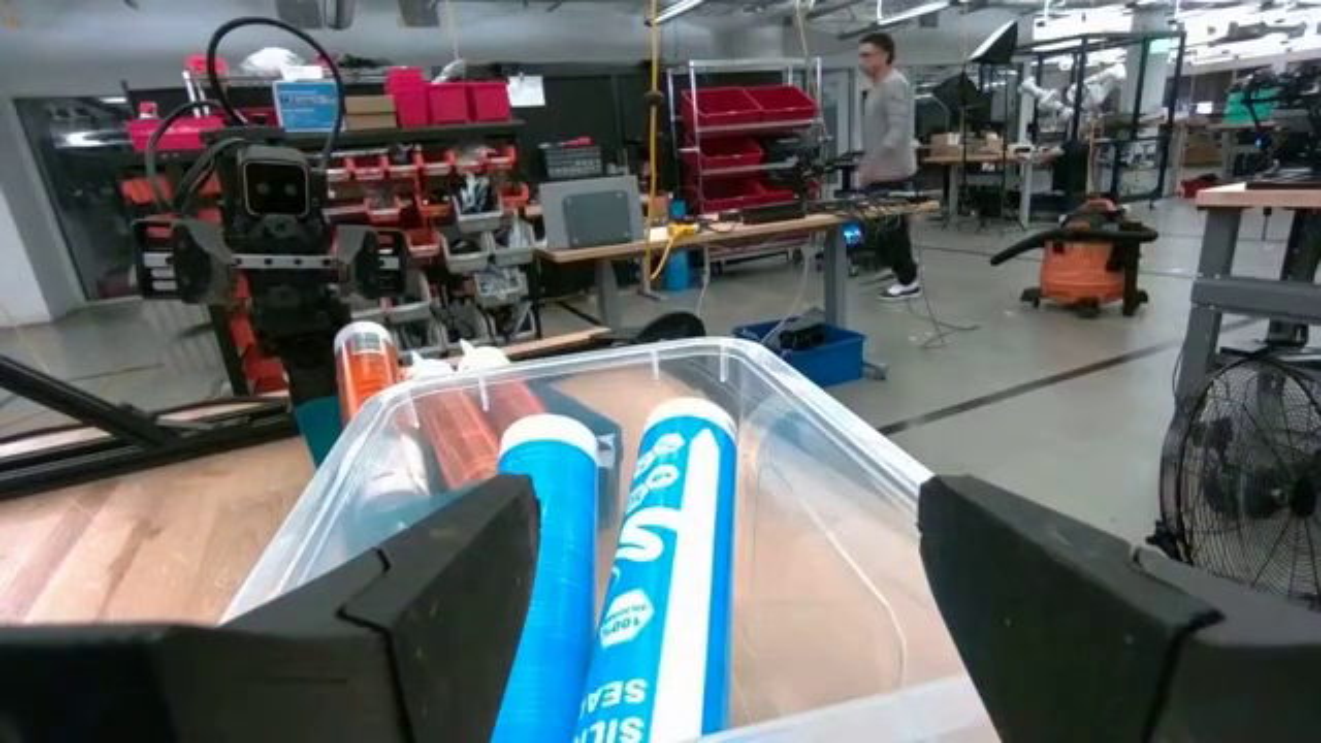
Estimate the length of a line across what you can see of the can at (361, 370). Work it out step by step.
True size ~ 4.5 cm
Opposite edges: (338, 373), (397, 366)
Apparent size = sqrt((397 - 338)**2 + (373 - 366)**2) = 59 px
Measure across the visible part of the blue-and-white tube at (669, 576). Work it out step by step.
True size ~ 4.3 cm
Opposite edges: (613, 565), (730, 589)
Apparent size = sqrt((730 - 613)**2 + (589 - 565)**2) = 119 px
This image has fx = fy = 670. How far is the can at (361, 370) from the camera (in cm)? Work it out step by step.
Distance from the camera = focal length * true size / apparent size = 670 * 4.5 / 59 = 51.1 cm
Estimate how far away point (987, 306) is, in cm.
358.1
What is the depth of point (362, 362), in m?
0.540
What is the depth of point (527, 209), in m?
2.301
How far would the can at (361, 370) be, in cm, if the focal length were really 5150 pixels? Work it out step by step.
Distance from the camera = focal length * true size / apparent size = 5150 * 4.5 / 59 = 392.8 cm
